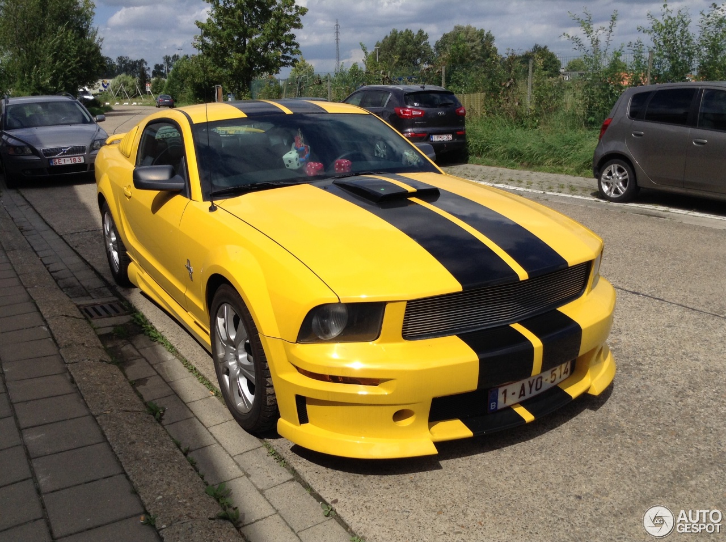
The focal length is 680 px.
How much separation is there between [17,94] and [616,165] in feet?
124

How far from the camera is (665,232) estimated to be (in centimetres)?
775

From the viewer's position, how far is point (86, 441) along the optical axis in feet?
10.7

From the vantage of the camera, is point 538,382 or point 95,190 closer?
point 538,382

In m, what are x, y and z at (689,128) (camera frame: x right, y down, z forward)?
(4.20, -1.83, 8.78)

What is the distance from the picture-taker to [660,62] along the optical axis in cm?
1409

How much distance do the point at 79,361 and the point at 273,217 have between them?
5.48 feet

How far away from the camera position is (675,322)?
487 cm

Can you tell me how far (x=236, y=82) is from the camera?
116 ft

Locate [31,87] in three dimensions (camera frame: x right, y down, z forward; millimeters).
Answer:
(-19154, -10601, 39469)

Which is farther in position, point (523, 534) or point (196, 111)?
point (196, 111)

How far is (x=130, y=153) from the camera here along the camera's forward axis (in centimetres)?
552

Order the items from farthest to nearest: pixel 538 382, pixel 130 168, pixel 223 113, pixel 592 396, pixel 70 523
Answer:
pixel 130 168 > pixel 223 113 > pixel 592 396 > pixel 538 382 > pixel 70 523

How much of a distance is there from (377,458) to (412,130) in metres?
12.0

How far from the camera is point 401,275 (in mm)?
2914

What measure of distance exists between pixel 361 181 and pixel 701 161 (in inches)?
250

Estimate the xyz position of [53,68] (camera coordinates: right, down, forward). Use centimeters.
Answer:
(-1829, -1197, 4031)

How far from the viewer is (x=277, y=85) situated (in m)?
30.5

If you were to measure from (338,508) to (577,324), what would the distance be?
1382mm

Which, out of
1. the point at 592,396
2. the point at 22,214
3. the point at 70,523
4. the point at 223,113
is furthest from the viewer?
the point at 22,214

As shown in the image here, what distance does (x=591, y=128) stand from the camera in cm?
1490

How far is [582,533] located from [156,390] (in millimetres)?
2480
